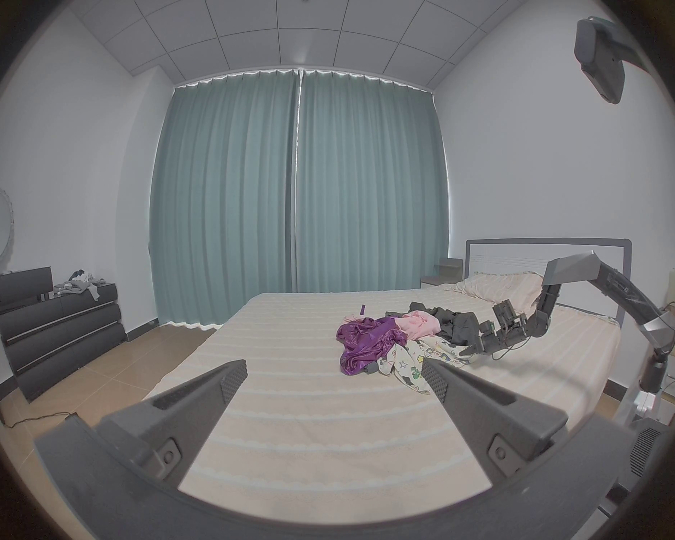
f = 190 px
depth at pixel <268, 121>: 152 cm
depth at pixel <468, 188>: 160 cm
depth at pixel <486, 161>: 130 cm
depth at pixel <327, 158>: 166 cm
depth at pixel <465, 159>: 155 cm
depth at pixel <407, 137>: 177 cm
